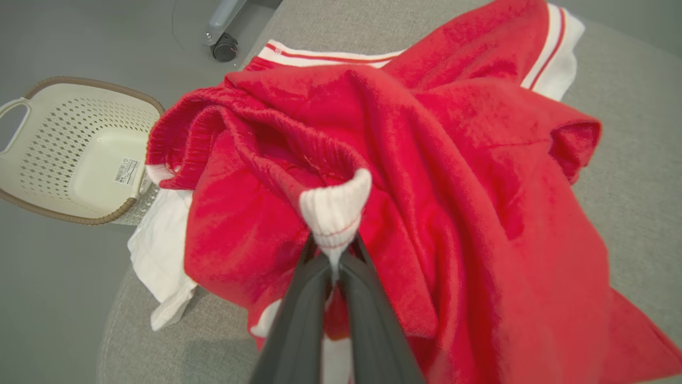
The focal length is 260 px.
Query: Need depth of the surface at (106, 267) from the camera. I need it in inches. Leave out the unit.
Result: 20.3
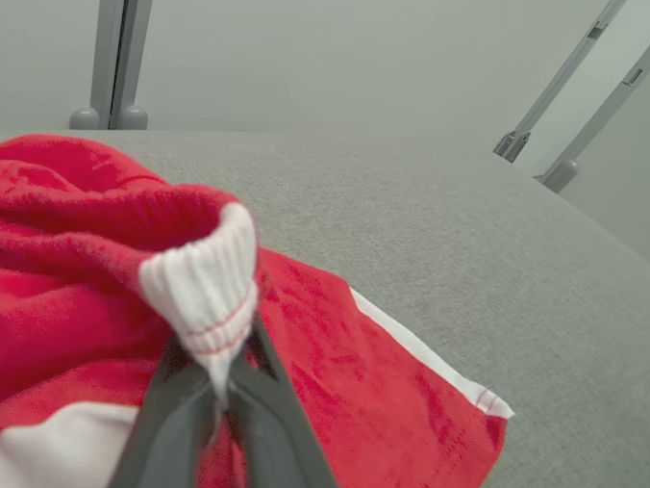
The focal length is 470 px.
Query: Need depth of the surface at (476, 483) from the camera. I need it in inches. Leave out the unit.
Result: 8.8
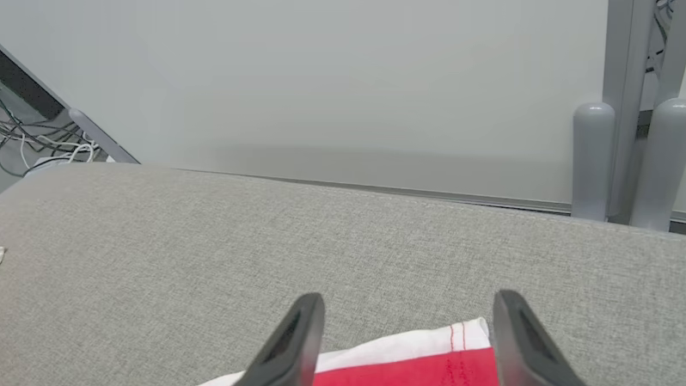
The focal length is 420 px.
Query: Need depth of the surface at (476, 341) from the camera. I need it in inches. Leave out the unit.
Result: 6.7
